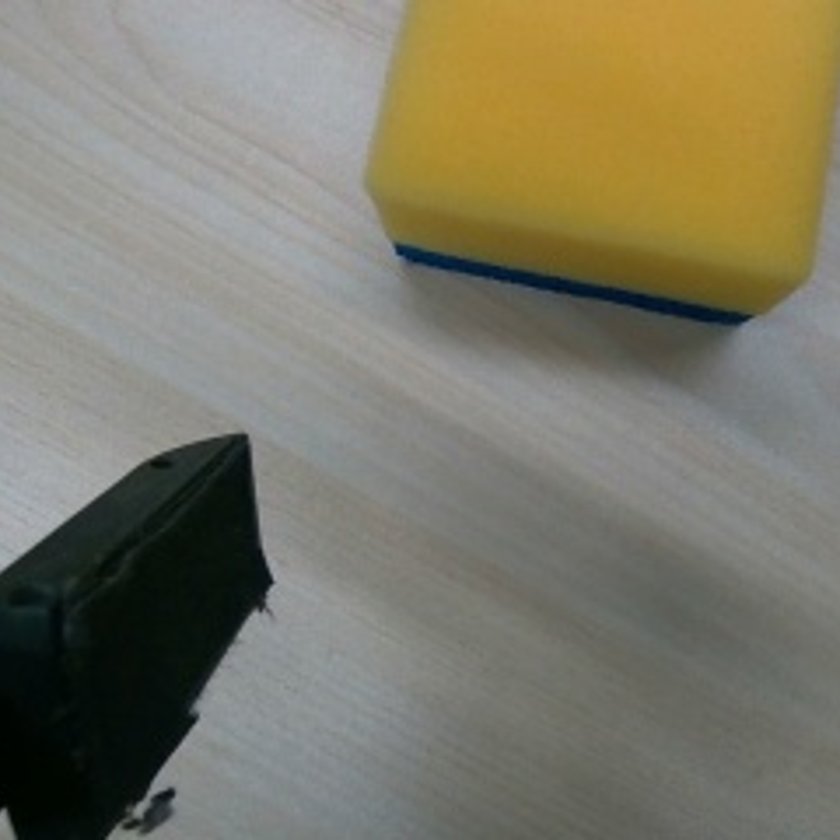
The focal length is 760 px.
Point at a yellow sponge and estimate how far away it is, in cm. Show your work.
Location: (596, 159)
Edge pixels: (381, 103), (825, 167)
Size in pixels = √((825 − 381)² + (167 − 103)²) = 449 px
Actual size ≈ 6.9 cm
Depth = focal length × actual size ÷ size in pixels = 760 × 6.9 ÷ 449 = 11.7 cm
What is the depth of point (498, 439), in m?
0.14
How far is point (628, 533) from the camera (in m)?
0.14
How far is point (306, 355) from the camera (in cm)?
14.4
